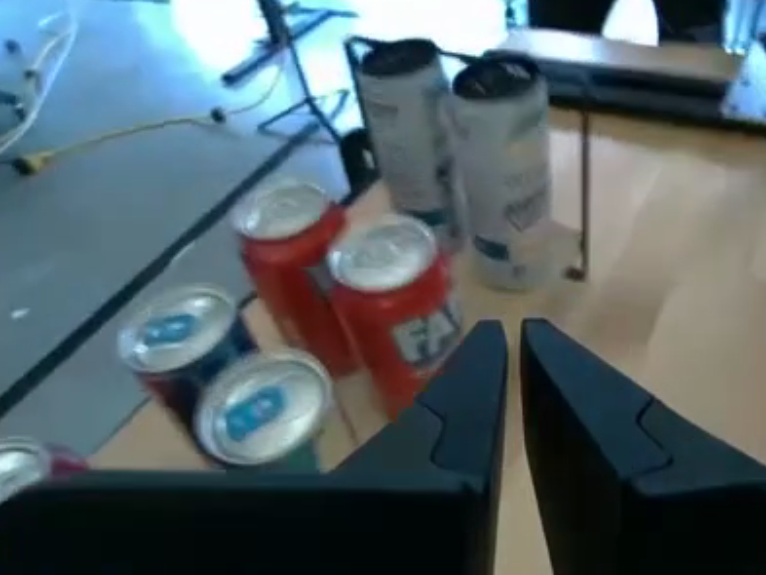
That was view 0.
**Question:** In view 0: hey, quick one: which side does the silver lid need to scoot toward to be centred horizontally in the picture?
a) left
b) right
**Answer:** b)

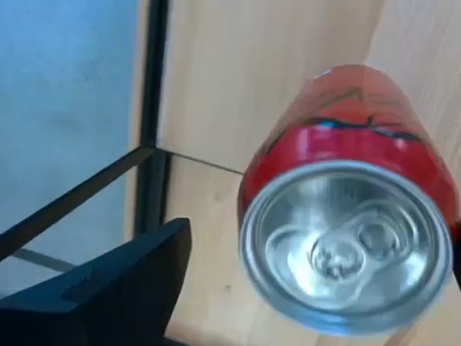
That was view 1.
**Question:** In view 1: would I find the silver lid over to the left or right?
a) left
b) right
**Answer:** b)

